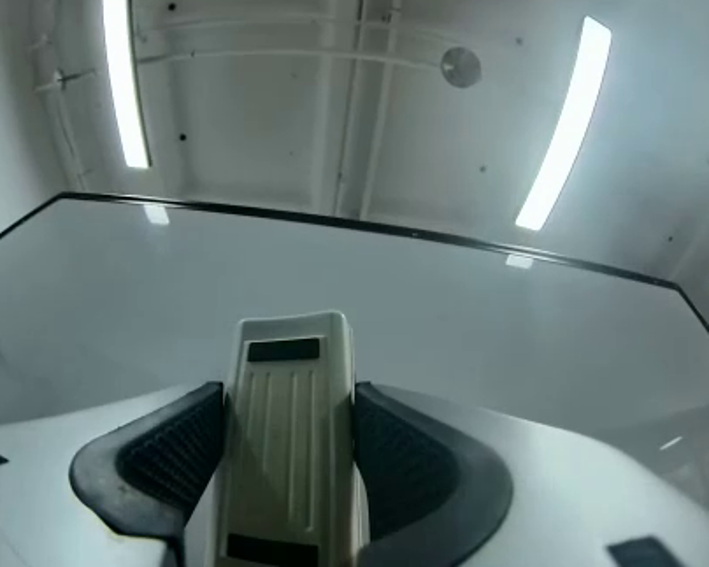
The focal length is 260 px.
Operator: Pixel [418, 223] and the whiteboard at [264, 274]: which of them is farther from the lens?
Robot: I think pixel [418, 223].
Operator: Could you estimate how far pixel [229, 90] is from the camera?
Robot: I'd estimate 5 ft.
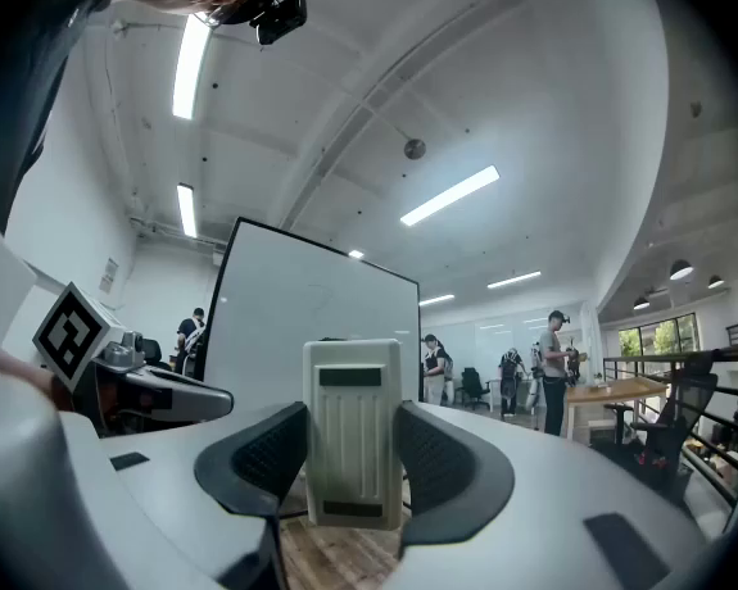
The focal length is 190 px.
Operator: The whiteboard at [317, 317] and pixel [202, 250]: which of them is farther from the lens?
Robot: I think pixel [202, 250].
Operator: Could you estimate how far pixel [494, 182] is from the camera?
Robot: I'd estimate 8 ft.
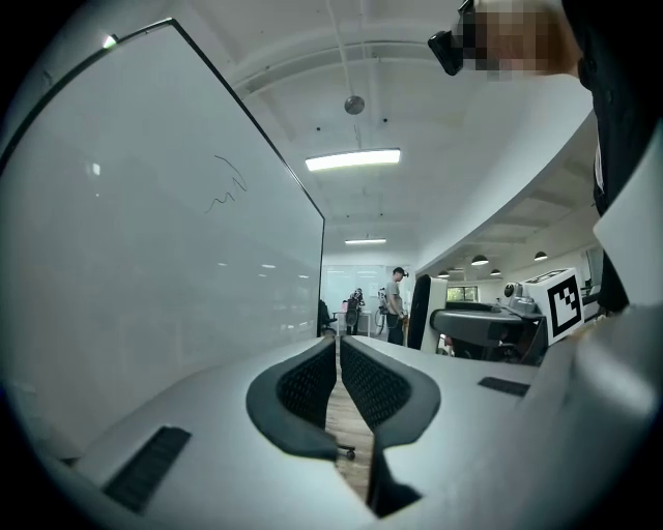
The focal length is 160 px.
Operator: The squiggle at [239, 181] and pixel [275, 156]: which of them is farther from the lens?
Robot: I think pixel [275, 156].
Operator: Could you estimate how far pixel [271, 347] is from the camera?
Robot: I'd estimate 2 ft.
